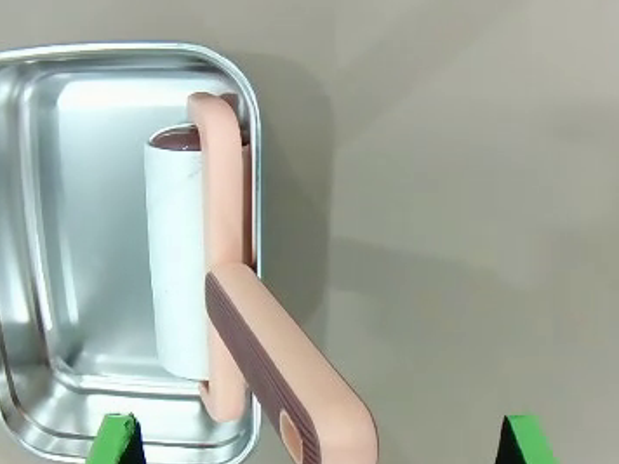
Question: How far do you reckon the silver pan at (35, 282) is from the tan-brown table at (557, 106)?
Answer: Close to 26.4 cm.

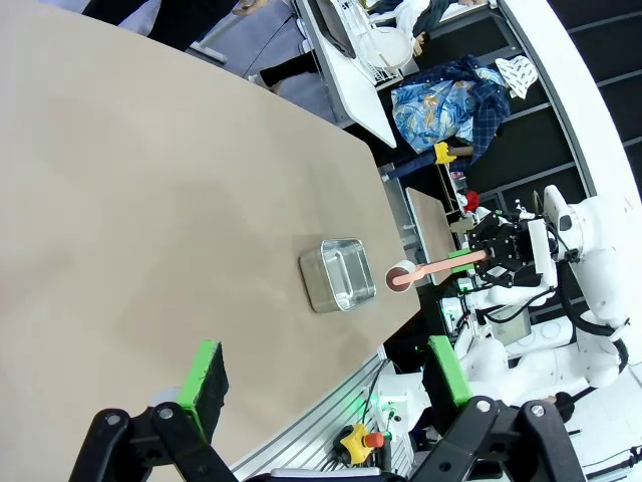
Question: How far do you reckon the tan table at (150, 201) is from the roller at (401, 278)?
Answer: Close to 38.2 cm.

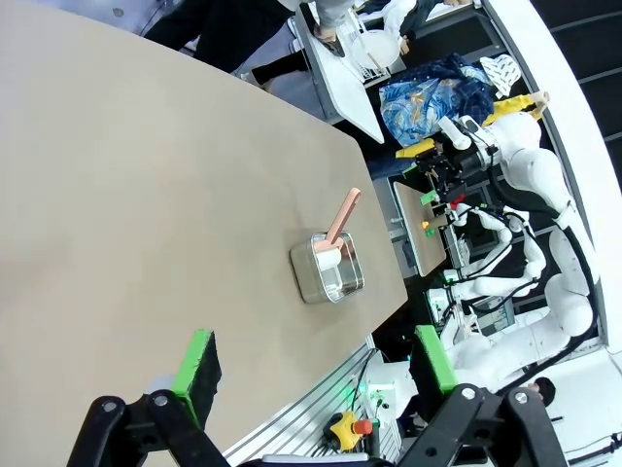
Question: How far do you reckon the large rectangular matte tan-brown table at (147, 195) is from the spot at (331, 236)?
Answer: Close to 34.9 cm.

